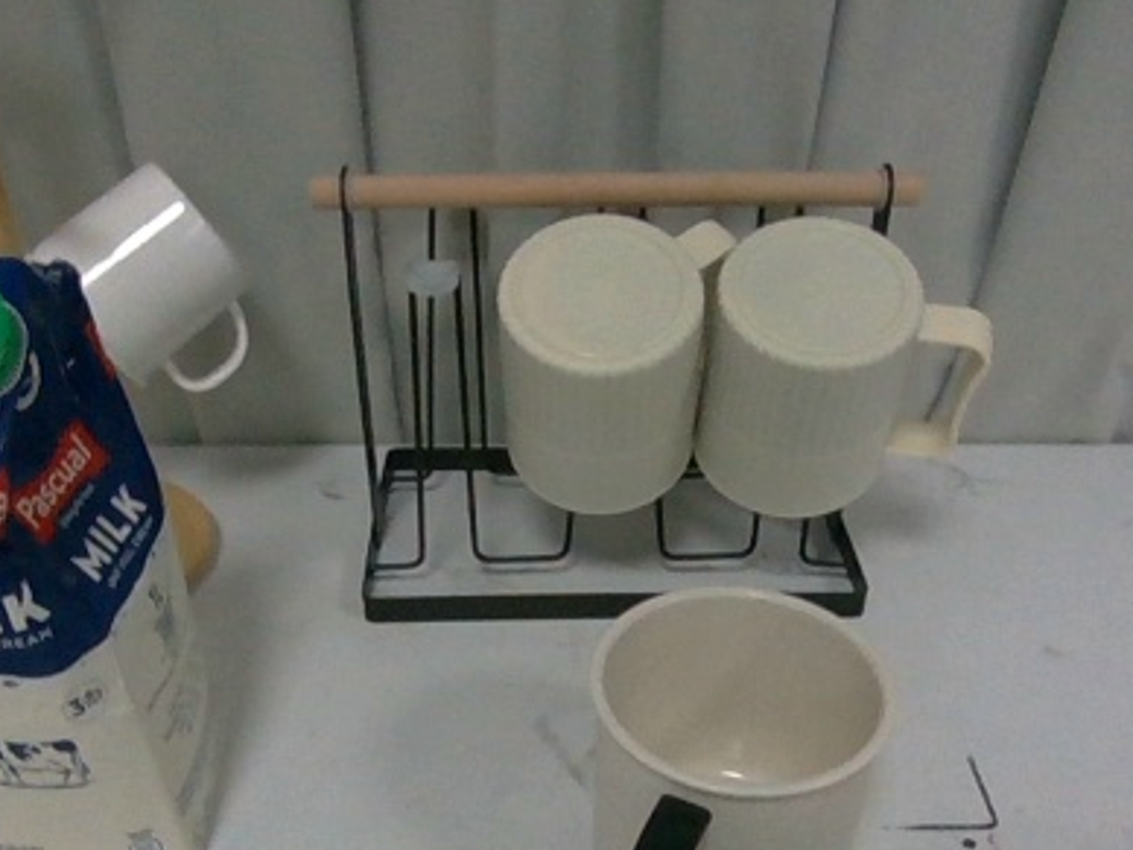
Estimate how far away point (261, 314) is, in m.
0.518
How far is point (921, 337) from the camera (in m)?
0.417
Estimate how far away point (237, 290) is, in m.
0.497
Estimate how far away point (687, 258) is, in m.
0.430
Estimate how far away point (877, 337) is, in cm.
41.2
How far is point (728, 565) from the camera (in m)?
0.544
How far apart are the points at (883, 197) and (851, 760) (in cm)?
25.4
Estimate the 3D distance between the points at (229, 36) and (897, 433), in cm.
32.3
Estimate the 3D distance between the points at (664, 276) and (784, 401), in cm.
6.5
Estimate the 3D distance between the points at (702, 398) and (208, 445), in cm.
29.0
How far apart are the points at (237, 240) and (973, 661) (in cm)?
37.6
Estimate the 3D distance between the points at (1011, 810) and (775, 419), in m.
0.172
